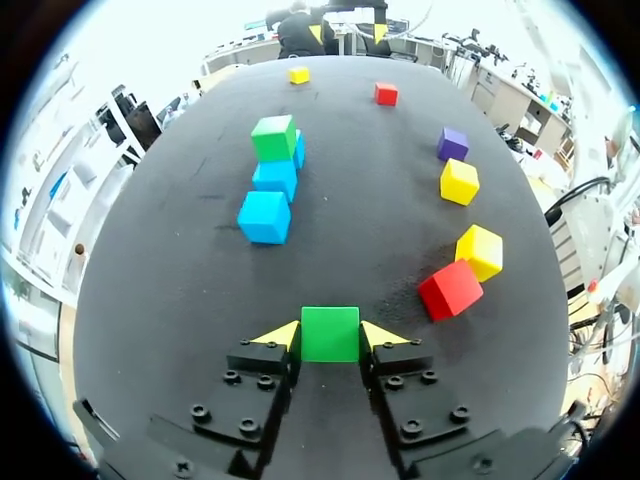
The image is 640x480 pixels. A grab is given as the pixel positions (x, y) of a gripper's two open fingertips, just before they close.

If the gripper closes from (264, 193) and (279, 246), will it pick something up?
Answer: No

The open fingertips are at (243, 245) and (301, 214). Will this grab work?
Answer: Yes

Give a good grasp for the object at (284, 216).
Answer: [[237, 229], [304, 222]]

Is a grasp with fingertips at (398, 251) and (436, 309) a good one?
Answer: No

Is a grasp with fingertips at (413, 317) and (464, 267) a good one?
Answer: No

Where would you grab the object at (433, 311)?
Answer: [[431, 268], [456, 320]]

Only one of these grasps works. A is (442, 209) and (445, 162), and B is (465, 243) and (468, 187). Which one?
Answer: A

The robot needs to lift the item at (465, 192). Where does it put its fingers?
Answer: [[431, 179], [476, 196]]

